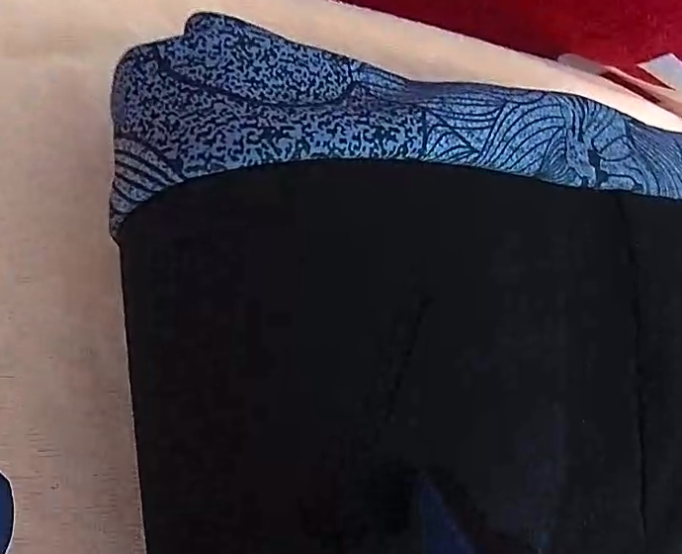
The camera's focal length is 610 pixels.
1. Length of the straight line joining the spot at (199, 417) and the blue patterned waistband at (402, 111)?
~8.3 cm
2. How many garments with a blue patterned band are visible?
One garment
3. Find the real distance, not the image one, between the spot at (180, 544) and the black pants at (412, 427).
~5.3 cm
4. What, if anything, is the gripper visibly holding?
Nothing visible
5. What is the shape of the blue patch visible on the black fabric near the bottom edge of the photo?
Triangular
